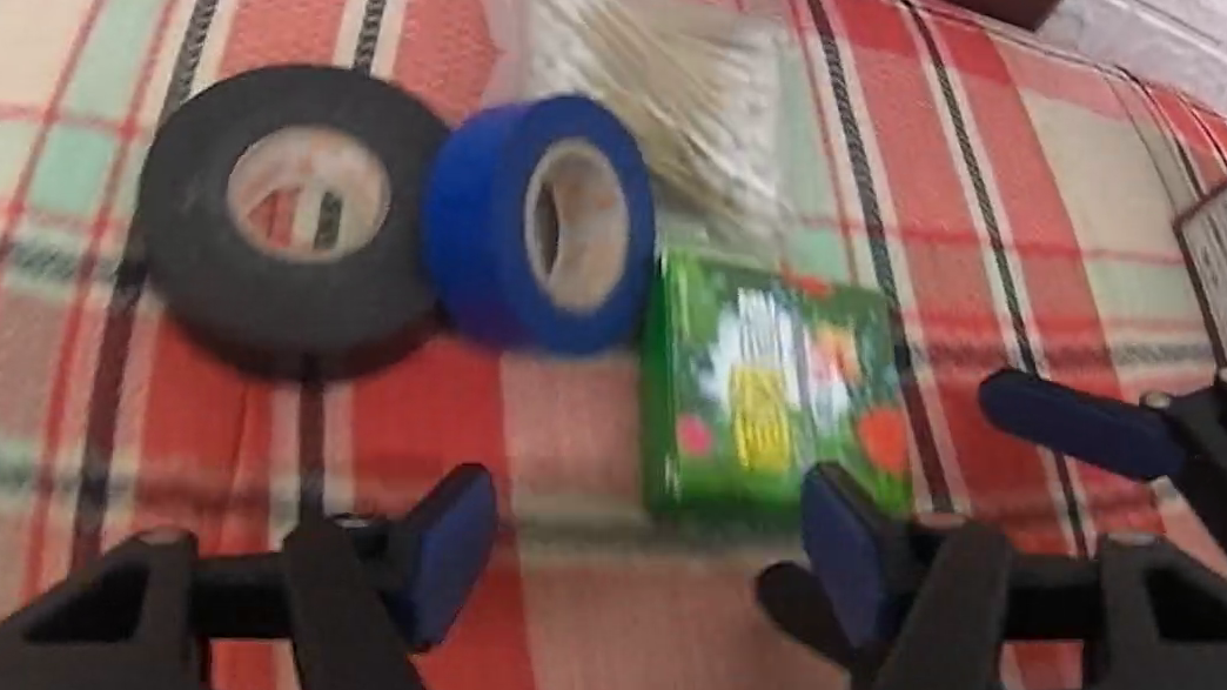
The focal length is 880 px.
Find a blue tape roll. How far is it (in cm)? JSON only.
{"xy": [535, 208], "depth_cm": 17.9}
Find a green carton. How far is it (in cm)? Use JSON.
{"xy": [770, 377], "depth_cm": 19.6}
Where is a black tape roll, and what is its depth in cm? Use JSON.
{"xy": [346, 303], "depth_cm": 17.0}
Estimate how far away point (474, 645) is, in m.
0.16
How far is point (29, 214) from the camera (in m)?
0.17
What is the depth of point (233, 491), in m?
0.16
